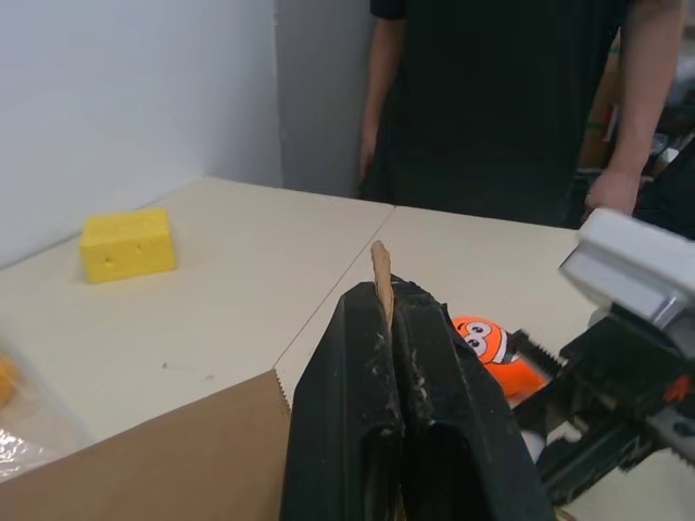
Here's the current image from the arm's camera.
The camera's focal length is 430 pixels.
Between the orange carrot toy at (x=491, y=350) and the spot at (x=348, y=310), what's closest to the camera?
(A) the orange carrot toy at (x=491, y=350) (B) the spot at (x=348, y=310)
(B)
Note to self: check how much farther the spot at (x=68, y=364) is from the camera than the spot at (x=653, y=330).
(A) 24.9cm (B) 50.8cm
(A)
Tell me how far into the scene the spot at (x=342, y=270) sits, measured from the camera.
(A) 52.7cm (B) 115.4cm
(A)
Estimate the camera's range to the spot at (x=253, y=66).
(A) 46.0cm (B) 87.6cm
(B)
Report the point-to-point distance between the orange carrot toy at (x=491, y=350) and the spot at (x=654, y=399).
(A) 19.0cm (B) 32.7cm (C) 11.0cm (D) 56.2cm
(A)
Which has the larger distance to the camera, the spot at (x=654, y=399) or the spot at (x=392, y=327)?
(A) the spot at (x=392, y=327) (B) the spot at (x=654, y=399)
(B)
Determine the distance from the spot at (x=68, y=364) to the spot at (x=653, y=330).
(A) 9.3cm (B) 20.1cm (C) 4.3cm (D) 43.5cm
(D)
